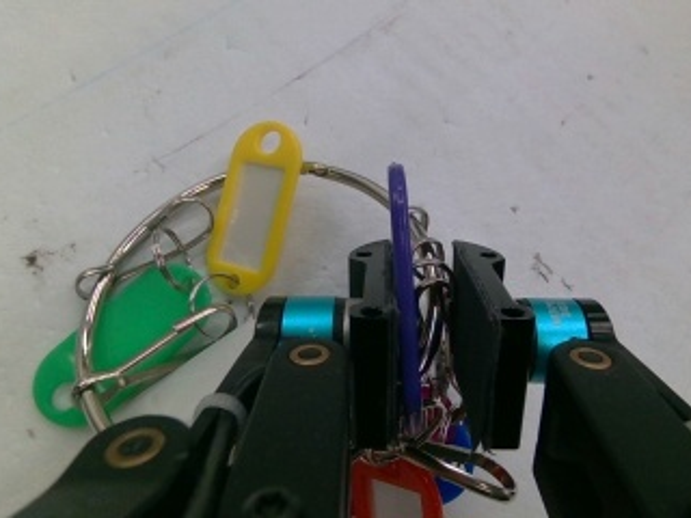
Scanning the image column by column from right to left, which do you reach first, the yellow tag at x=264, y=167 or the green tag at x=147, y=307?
the yellow tag
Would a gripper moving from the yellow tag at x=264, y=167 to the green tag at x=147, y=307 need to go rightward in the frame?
no
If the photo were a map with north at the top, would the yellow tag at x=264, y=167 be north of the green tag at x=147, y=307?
yes
